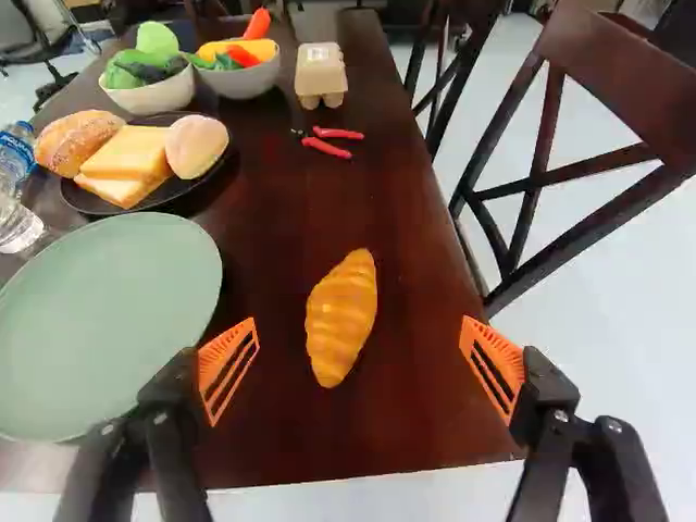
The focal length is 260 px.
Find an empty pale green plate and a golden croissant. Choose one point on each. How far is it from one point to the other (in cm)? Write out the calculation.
Empty pale green plate: pixel (102, 309), depth ≈ 26.2 cm
Golden croissant: pixel (340, 317), depth ≈ 22.7 cm
Offset in the image plane ≈ 25.0 cm
Depth offset = 26.2 - 22.7 = 3.5 cm
Total distance = sqrt(offset in the image plane^2 + depth offset^2) = sqrt(25.0^2 + 3.5^2) = 25.2 cm
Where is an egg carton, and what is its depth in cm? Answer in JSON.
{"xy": [320, 71], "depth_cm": 43.6}
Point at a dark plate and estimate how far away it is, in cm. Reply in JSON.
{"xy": [73, 198], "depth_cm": 35.0}
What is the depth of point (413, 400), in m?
0.228
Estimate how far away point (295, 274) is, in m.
0.299
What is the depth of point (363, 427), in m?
0.217
